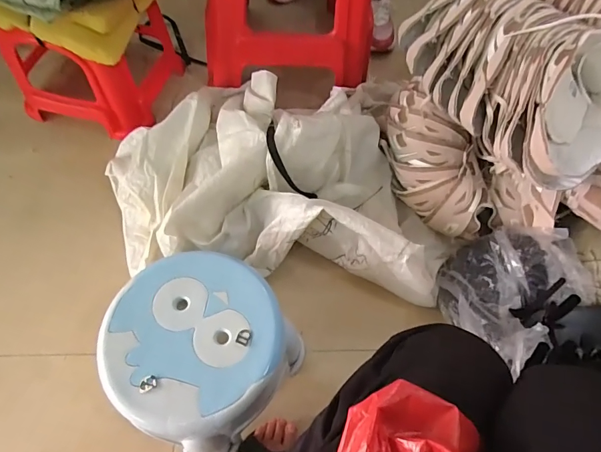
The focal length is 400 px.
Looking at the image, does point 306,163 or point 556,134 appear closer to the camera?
point 556,134

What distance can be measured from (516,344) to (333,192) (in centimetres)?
39.9

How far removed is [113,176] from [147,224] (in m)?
0.123

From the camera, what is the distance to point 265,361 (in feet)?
1.660

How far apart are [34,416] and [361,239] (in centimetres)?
61.0

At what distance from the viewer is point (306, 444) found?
415 mm

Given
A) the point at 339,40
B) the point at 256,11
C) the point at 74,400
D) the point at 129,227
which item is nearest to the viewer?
the point at 74,400

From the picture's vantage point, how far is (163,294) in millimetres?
538

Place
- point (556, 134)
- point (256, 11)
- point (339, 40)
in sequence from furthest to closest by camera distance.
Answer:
point (256, 11) → point (339, 40) → point (556, 134)

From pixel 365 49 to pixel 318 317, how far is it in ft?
2.050

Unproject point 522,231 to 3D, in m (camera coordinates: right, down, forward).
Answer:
(0.401, 0.009, 0.714)

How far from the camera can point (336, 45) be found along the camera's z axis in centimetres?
87.6

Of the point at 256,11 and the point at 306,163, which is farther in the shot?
the point at 256,11

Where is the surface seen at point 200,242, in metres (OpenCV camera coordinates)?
(-0.174, 0.029, 0.691)

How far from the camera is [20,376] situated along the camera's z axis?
65.8 centimetres

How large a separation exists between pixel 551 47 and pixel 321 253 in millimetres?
482

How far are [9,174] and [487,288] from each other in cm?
97.8

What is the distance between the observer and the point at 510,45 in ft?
2.072

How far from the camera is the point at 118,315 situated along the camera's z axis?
51.6cm

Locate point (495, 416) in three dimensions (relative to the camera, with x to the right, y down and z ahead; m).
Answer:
(0.162, 0.158, 0.329)

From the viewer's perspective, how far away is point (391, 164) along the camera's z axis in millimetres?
841

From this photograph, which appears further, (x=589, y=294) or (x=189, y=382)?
(x=589, y=294)

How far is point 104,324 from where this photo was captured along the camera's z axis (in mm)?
513
